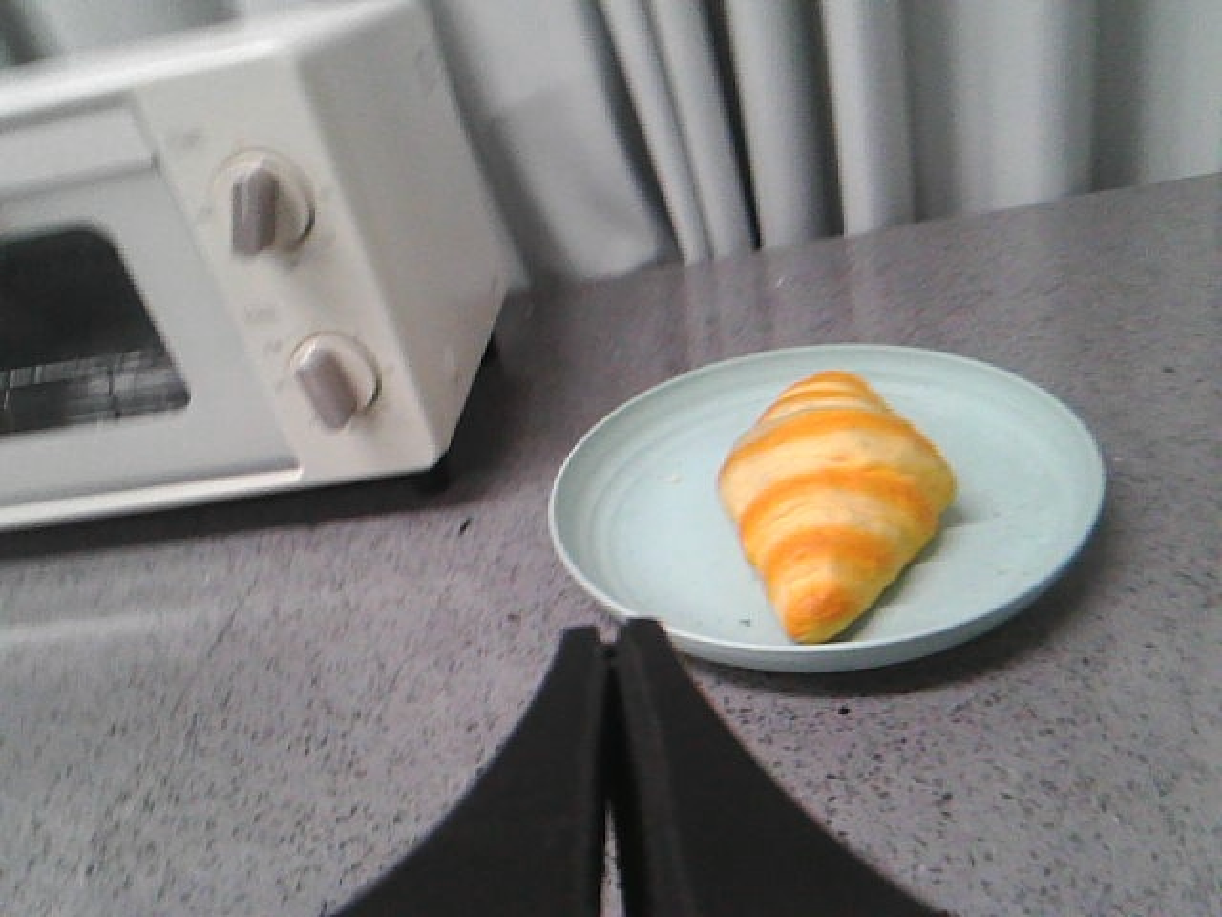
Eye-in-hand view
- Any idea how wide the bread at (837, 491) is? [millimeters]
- The bread at (837, 491): about 75 mm.
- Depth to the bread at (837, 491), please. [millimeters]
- I'd estimate 313 mm.
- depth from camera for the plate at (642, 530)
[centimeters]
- 37.8 cm.
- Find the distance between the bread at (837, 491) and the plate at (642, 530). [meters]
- About 0.093 m.
